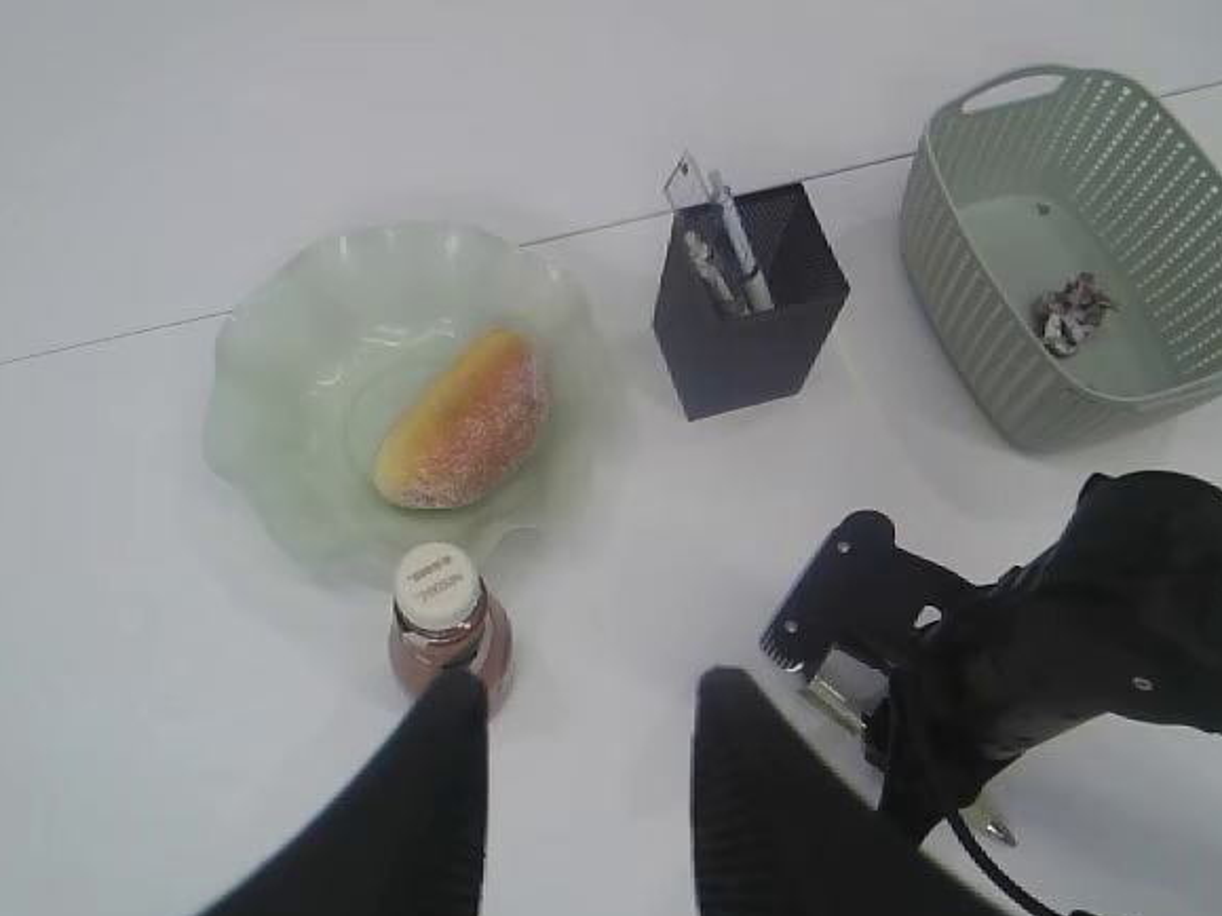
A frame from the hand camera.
1. If the basket at x=993, y=172 stays put, does the coffee at x=448, y=636 need a nudge closer to the camera or farther from the camera to meet it?
farther
2. Left or right: which way does the coffee at x=448, y=636 travel to reach the basket at x=993, y=172 in this shot?
right
3. If you start at the coffee at x=448, y=636 and move toward the plate at x=277, y=380 in the picture, do you go down or up?
up
4. left or right: which way does the coffee at x=448, y=636 go to reach the pen holder at x=748, y=326?
right
5. Toward the bread at x=461, y=414, does the basket at x=993, y=172 need to move up or down in the image?
down
6. To put the pen holder at x=748, y=326 at the basket at x=993, y=172, which way in the frame must it move? Answer with up or down.
up
7. Would the bread at x=461, y=414 be too wide to fit between fingers spread 42 mm apart? Reply YES or NO.
YES
